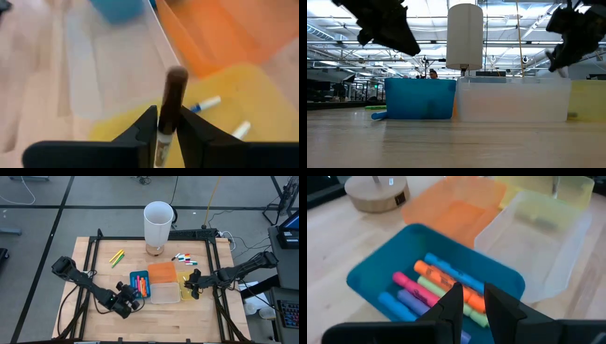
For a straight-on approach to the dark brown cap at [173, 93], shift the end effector 1 mm to the right and 24 mm up.
